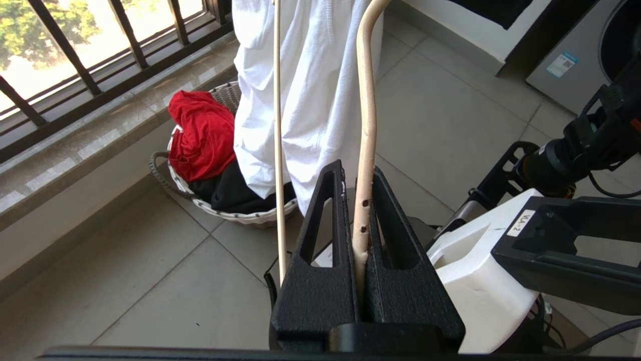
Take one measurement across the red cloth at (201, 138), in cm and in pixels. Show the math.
Physical size ~ 20.6 cm
Endpoints: (201, 91), (202, 179)
Apparent size = sqrt((202 - 201)**2 + (179 - 91)**2) = 88 px
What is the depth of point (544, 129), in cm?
137.5
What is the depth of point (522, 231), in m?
0.304
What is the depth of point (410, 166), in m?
1.184
